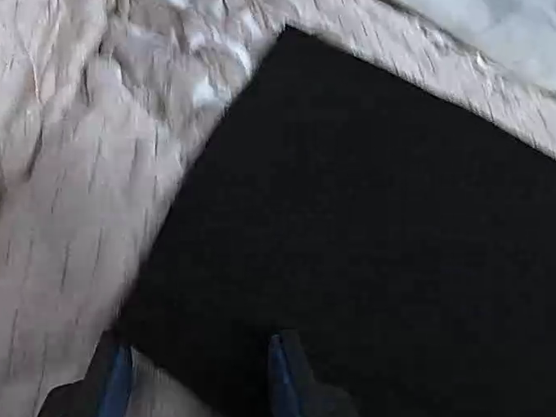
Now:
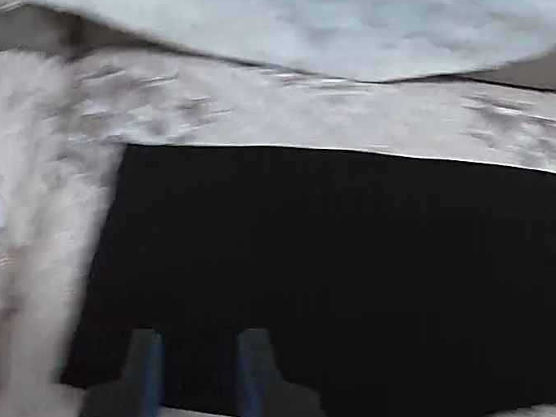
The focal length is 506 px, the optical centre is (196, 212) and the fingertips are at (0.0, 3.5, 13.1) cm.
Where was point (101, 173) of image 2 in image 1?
[160, 98]
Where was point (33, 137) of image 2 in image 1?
[66, 14]
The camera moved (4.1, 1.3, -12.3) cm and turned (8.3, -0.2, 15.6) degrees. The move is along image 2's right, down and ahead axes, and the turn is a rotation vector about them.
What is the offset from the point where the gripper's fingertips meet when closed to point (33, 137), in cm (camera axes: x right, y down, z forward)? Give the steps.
Match in image 1: (66, 14)
Lens distortion: too large to triangulate
Depth ≈ 33.3 cm
Right of the camera ≈ -11.2 cm
Down from the camera ≈ -5.2 cm
From the fingertips = (right, down, depth) - fingertips = (-11.2, -5.2, 33.3) - (0.0, 3.5, 13.1) = (-11.2, -8.7, 20.2) cm
Would closing now pinch that exact spot? no
